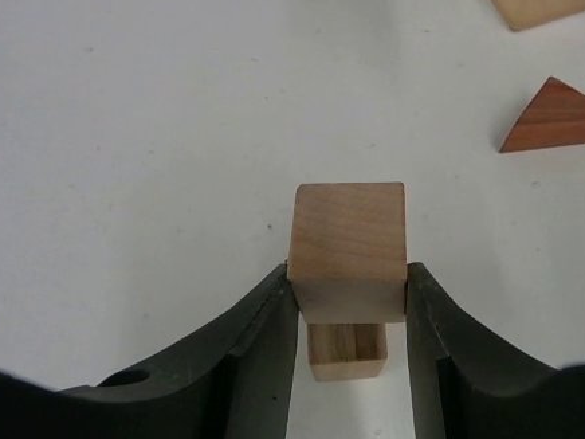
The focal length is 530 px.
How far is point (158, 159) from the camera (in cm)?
29.2
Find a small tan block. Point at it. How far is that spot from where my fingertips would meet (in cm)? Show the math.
Where the fingertips would meet: pixel (352, 276), depth ≈ 14.9 cm
Small tan block: pixel (346, 258), depth ≈ 13.2 cm
Forward = object depth - fingertip depth = 13.2 - 14.9 = -1.7 cm
Right of the fingertips ≈ -0.1 cm
Down from the fingertips ≈ -0.7 cm
Straight-line distance = √(forward² + right² + down²) = √((-1.7)² + (-0.1)² + (-0.7)²) = 1.8 cm
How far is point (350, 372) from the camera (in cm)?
22.1
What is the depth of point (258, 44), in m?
0.328
